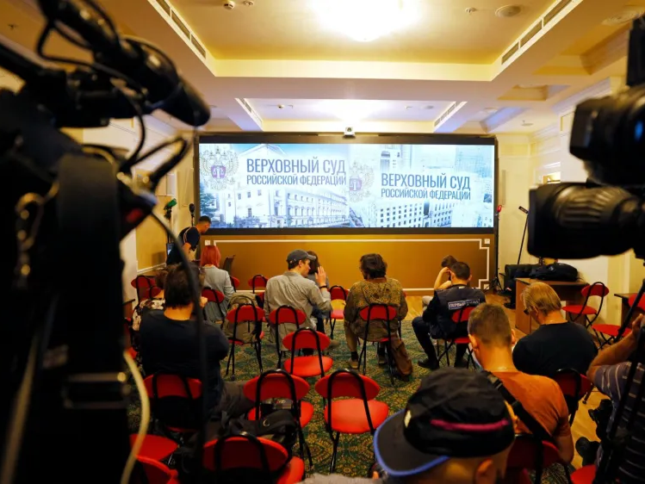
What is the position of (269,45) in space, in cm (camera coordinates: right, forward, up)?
(-49, 400, 185)

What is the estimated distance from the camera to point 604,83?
172 inches

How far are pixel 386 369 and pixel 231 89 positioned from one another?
3.43 m

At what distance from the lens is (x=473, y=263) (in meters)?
7.43

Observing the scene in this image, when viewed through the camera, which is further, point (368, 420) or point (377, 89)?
point (377, 89)

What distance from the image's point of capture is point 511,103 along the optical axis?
17.6ft

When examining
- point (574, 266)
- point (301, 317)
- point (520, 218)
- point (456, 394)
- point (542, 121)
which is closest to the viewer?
point (456, 394)

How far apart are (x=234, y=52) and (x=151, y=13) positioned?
1214 mm

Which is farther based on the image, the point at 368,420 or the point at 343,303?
the point at 343,303

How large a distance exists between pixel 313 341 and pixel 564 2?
294cm

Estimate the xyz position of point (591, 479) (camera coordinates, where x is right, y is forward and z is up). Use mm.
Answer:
(1037, 1533, -916)

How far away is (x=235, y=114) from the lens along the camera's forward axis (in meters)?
6.19

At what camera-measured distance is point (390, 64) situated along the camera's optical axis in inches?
168

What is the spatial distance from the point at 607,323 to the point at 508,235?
3175mm

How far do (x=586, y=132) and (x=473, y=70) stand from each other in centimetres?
407

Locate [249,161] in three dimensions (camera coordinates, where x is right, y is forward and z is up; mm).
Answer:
(-1261, 7510, 1412)

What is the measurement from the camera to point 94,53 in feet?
1.90

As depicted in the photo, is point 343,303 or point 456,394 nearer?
point 456,394

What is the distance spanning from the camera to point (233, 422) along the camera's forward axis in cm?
188

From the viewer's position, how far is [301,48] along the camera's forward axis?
13.4ft

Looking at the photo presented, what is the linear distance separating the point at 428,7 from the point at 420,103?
3.01 metres

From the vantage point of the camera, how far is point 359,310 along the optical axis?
3567mm

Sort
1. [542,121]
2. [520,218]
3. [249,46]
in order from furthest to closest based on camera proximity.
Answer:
[520,218] > [542,121] > [249,46]
